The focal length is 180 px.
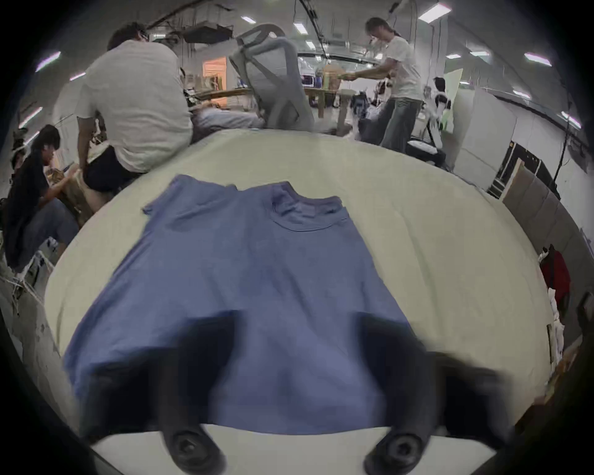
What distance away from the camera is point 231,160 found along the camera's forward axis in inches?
20.58

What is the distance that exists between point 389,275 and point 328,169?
0.362m

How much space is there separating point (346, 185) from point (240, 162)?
0.332 meters

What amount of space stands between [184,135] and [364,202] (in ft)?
2.701

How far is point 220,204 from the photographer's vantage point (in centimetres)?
32.7

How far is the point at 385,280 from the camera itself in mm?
242

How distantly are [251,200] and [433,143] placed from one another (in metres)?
3.172

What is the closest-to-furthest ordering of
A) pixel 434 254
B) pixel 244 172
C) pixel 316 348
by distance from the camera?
pixel 316 348
pixel 434 254
pixel 244 172

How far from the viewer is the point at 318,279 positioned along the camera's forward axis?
0.772ft

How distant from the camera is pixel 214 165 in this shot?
0.494 m

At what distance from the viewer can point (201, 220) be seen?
11.67 inches

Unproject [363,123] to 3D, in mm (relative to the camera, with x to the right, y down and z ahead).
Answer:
(1272, -2204, 2774)

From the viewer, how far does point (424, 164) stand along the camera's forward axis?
711mm

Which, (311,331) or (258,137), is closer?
(311,331)

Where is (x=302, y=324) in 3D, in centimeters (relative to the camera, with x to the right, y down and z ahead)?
(0.6, 9.9, 18.6)

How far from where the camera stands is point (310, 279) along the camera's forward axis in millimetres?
234

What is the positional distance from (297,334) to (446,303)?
0.252 meters

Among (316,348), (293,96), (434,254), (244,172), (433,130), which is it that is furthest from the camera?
(433,130)

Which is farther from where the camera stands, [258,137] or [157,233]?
[258,137]

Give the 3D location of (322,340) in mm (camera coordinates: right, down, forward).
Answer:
(28, 113, 172)

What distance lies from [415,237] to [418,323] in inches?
7.53

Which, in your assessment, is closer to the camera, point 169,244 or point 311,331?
point 311,331

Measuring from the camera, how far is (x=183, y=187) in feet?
1.214
